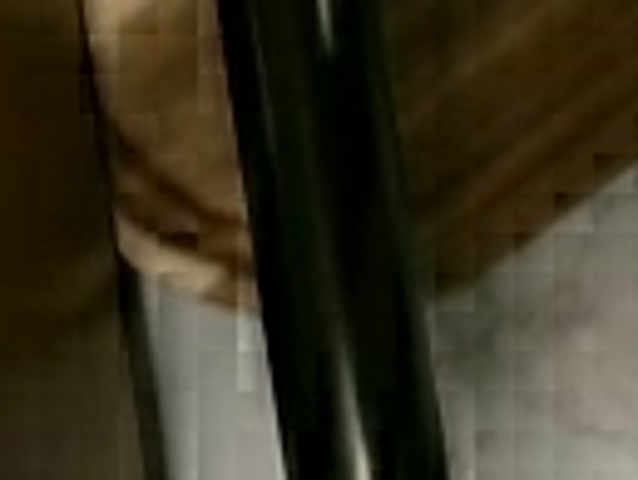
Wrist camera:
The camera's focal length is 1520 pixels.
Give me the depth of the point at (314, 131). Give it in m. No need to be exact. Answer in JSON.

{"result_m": 0.20}

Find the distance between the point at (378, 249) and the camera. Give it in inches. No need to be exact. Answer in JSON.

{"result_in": 8}

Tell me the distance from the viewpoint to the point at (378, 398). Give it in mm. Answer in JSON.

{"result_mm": 193}

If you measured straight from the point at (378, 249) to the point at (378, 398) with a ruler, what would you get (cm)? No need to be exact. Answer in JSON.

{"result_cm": 2}

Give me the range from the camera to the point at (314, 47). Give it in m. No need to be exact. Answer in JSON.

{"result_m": 0.20}

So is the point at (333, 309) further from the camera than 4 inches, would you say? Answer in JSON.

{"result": true}

